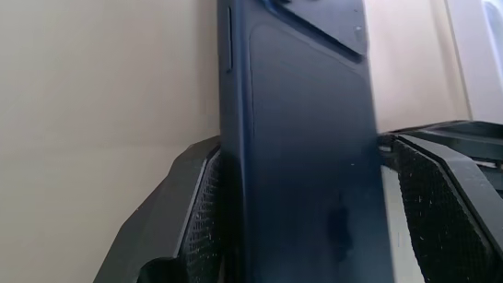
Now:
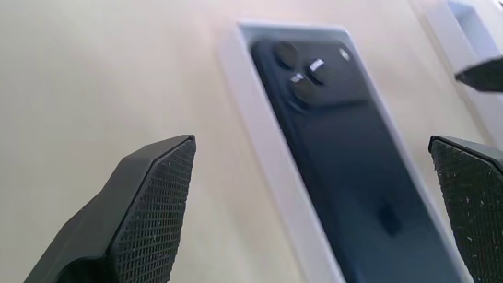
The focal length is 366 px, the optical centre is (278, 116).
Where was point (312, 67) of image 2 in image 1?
moved
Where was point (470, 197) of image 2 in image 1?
on the gripper
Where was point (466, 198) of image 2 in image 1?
on the gripper
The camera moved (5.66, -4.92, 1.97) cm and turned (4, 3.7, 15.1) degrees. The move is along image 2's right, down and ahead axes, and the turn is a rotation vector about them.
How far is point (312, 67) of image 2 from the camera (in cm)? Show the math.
Match in image 1: it moved, so can't triangulate
Depth ≈ 19.5 cm
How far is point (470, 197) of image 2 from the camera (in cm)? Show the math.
Match in image 1: it moves with the camera, so can't triangulate
Depth ≈ 8.2 cm
